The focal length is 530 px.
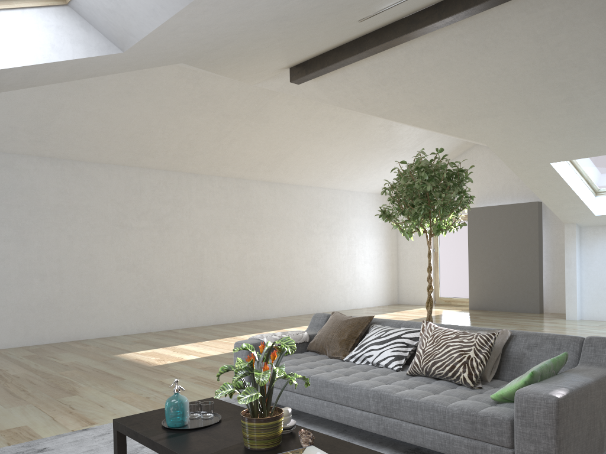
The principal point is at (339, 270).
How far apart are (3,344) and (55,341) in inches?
26.7

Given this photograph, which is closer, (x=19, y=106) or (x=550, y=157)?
(x=19, y=106)

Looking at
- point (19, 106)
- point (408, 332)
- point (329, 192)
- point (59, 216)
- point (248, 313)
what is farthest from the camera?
point (329, 192)

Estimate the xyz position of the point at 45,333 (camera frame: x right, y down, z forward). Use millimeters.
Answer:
(-4350, 927, 7770)

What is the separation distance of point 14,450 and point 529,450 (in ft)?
9.97

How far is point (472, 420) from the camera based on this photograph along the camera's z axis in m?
2.55

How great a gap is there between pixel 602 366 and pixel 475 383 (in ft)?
2.20

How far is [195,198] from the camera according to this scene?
373 inches

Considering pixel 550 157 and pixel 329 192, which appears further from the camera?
pixel 329 192

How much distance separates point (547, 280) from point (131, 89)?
833 centimetres

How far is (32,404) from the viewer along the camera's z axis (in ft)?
14.4

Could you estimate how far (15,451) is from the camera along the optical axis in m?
3.25

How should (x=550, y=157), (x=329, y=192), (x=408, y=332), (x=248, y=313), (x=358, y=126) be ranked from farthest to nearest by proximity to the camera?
1. (x=329, y=192)
2. (x=248, y=313)
3. (x=358, y=126)
4. (x=550, y=157)
5. (x=408, y=332)

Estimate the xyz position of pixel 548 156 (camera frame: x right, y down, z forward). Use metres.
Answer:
(2.95, -1.61, 7.40)

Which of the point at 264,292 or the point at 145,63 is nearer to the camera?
the point at 145,63

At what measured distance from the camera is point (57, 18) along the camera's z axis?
3.03 meters

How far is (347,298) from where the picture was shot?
12192mm

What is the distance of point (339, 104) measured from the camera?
7444 mm

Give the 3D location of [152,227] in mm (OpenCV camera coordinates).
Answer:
(-3168, -726, 8927)

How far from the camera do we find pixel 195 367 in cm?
580

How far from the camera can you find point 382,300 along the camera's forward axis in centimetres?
1303

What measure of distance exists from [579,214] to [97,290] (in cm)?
800

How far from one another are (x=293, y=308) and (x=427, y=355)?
315 inches
